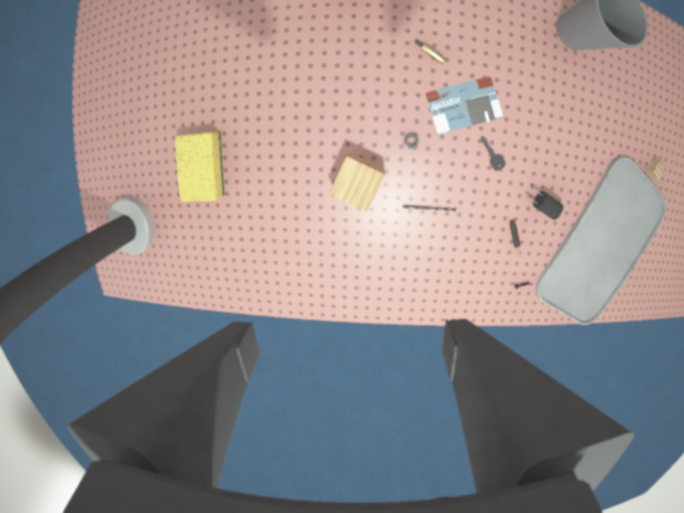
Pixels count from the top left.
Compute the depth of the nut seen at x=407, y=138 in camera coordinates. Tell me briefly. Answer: Around 14.1 inches.
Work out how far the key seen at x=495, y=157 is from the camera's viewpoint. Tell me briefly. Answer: Looks like 14.1 inches.
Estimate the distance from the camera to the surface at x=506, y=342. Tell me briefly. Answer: Somewhere near 59.3 inches.
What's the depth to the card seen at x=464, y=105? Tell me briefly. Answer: That's 13.4 inches.
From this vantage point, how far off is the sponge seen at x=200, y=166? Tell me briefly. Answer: About 14.8 inches.
